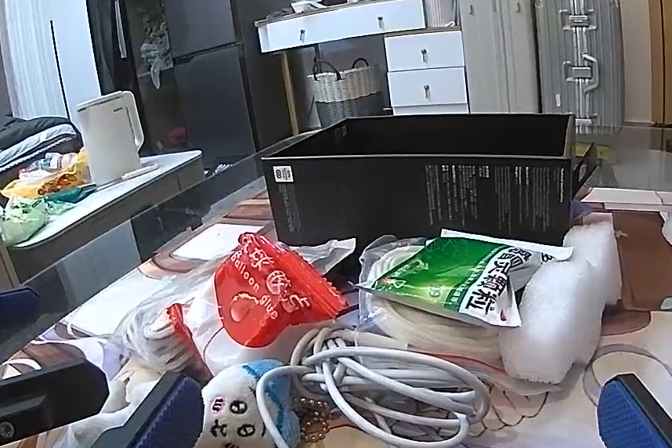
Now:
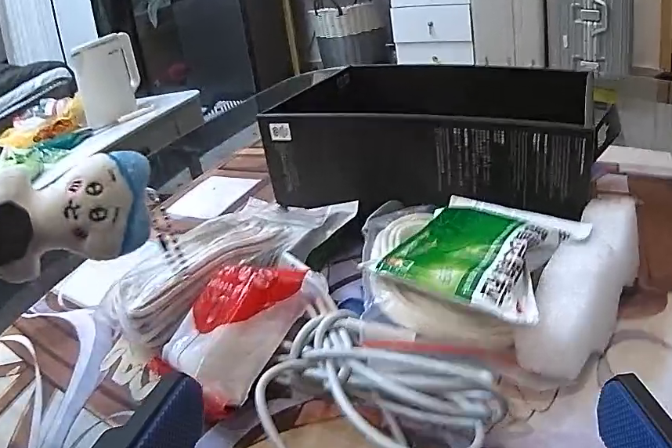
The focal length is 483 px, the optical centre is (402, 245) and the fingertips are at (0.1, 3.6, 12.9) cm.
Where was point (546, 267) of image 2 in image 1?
[529, 284]
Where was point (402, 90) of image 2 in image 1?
[396, 136]
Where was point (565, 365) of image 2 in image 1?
[549, 370]
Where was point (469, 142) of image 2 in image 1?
[457, 178]
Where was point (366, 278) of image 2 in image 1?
[362, 296]
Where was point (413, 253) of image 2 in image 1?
[405, 274]
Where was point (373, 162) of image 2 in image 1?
[369, 200]
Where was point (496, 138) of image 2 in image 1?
[481, 173]
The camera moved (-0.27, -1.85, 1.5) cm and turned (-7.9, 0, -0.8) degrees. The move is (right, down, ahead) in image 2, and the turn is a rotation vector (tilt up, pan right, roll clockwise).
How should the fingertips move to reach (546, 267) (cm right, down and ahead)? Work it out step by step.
Match in image 1: (529, 284)
Lens distortion: small
Corrected for the turn = (529, 284) rotated by (7.9, 0, 0.8) degrees = (529, 219)
Disparity in y = 219 - 267 = -48 px
Pixels from centre = 219 - 245 = -26 px
Depth = (focal length * move down - pixels from centre * move ahead) / disparity = (483 * (-1.85) - (-26) * 1.5) / (-48) = (-893.55 - (-39)) / (-48) = -854.55 / (-48) = 17.8 cm
Right of the camera ~ 5.5 cm
Down from the camera ~ 0.8 cm
Offset = (right, down, depth) - fingertips = (5.5, 0.8, 17.8) - (0.1, 3.6, 12.9) = (5.4, -2.8, 4.9) cm
Between the fingers? no
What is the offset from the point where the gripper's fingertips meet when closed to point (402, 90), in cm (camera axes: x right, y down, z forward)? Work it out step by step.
Match in image 1: (396, 136)
Lens distortion: too large to triangulate
Depth by eye ~ 32.9 cm
Right of the camera ~ 0.0 cm
Down from the camera ~ -10.9 cm
Offset = (right, down, depth) - fingertips = (0.0, -10.9, 32.9) - (0.1, 3.6, 12.9) = (-0.1, -14.5, 20.0) cm
Between the fingers? no
